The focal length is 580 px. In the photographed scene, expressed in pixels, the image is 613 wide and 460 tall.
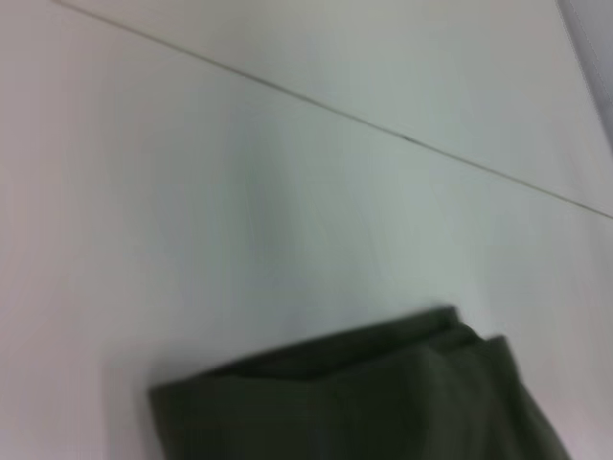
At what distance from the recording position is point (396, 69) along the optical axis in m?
0.474

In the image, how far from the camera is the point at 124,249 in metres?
0.251

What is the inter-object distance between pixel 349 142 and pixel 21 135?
0.699 ft

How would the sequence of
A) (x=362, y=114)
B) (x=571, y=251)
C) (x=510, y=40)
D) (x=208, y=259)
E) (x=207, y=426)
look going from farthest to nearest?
(x=510, y=40), (x=571, y=251), (x=362, y=114), (x=208, y=259), (x=207, y=426)

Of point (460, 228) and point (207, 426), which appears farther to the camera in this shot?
point (460, 228)

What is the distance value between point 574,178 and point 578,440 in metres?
0.317

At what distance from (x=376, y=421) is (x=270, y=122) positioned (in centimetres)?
17.8

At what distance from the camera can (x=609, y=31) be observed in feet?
2.730

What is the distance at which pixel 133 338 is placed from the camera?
9.40 inches

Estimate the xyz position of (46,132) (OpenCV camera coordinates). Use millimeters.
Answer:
(-107, -43, 248)

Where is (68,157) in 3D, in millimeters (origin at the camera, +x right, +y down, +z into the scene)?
(-99, -32, 250)

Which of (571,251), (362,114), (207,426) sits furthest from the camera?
(571,251)

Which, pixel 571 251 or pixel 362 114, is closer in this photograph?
pixel 362 114

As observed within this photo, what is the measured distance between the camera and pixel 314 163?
0.360m

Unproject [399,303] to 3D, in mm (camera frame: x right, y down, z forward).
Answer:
(62, 43, 363)

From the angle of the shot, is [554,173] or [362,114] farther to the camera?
[554,173]

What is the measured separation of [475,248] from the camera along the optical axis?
0.453m

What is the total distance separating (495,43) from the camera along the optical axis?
648mm

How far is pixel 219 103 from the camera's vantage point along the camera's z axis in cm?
32.4

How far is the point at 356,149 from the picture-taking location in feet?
1.299

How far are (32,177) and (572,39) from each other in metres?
0.845

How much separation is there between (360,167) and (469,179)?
0.460ft

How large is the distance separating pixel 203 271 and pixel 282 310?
4.7 centimetres
